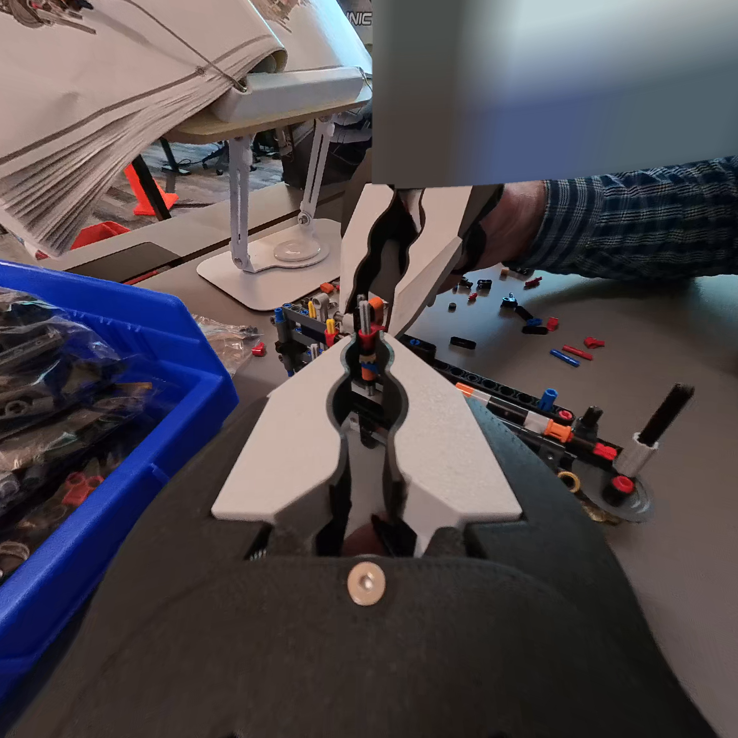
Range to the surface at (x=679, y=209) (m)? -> 0.269
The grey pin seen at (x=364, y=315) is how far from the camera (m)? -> 0.140
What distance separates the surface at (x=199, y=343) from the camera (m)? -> 0.178
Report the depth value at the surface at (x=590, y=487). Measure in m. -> 0.125
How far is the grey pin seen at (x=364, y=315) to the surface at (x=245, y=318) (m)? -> 0.227
